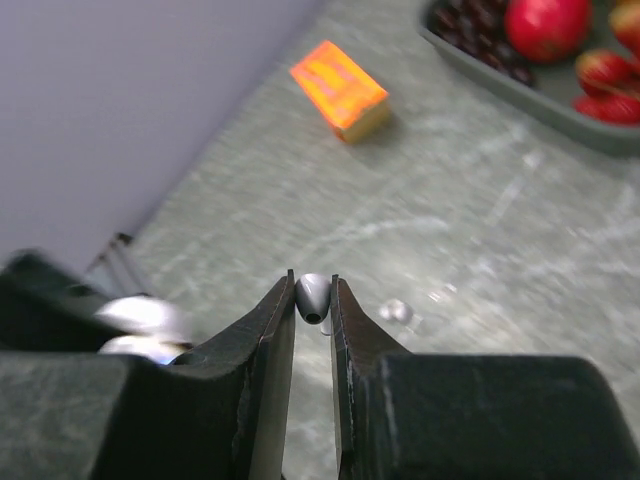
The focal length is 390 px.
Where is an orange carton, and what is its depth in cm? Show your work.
Pixel: (350, 99)
Edges: (319, 109), (364, 72)
Apparent size = sqrt((364 - 319)^2 + (109 - 72)^2) = 58 px
Actual size: about 7.3 cm
Distance = focal length * actual size / apparent size = 390 * 7.3 / 58 = 49.1 cm
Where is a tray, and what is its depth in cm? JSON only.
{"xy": [547, 104], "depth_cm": 36.8}
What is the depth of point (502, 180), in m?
0.42
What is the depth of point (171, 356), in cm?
18.5
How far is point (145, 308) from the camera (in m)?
0.19
